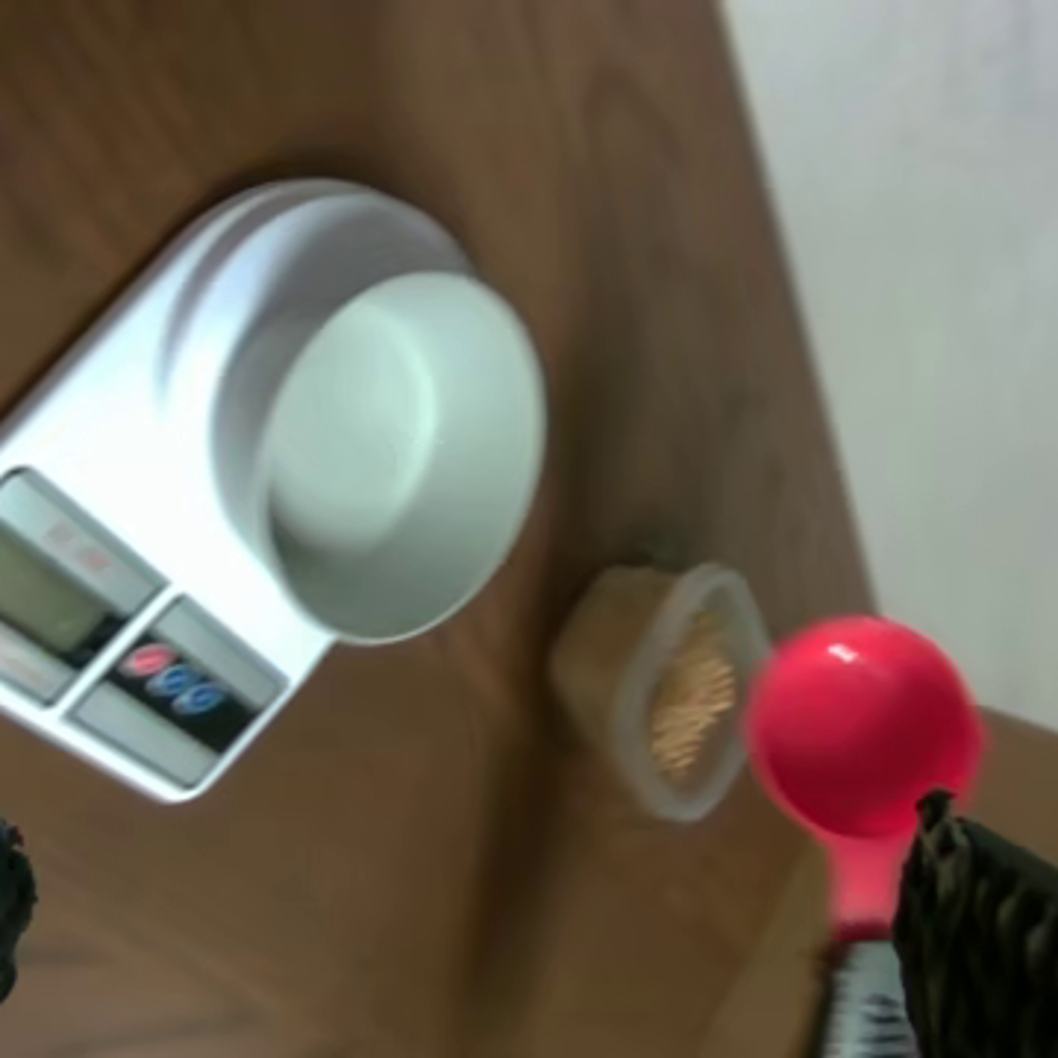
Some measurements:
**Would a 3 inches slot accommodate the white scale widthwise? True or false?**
false

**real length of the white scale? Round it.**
8 inches

